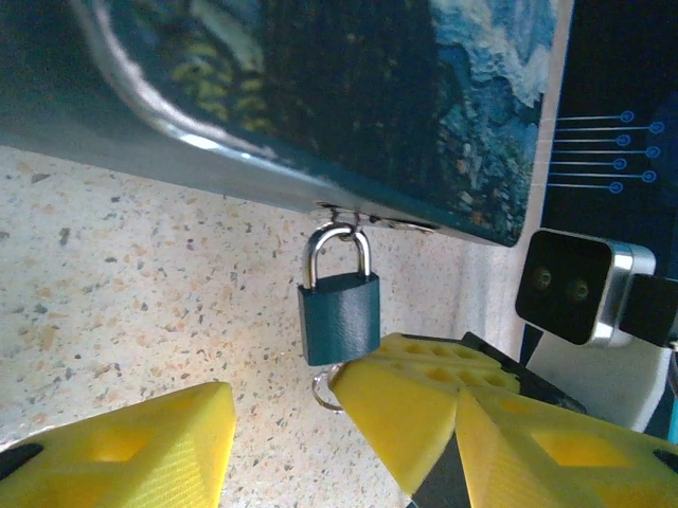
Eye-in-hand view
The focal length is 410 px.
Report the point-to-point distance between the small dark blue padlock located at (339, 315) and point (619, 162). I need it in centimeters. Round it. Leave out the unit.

70

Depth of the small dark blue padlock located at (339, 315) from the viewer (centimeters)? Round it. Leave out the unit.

12

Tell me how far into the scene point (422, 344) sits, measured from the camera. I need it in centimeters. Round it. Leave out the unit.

16

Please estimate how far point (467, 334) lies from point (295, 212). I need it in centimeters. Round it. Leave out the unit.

11

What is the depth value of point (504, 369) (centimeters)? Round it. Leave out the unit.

16

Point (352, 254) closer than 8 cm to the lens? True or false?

False.

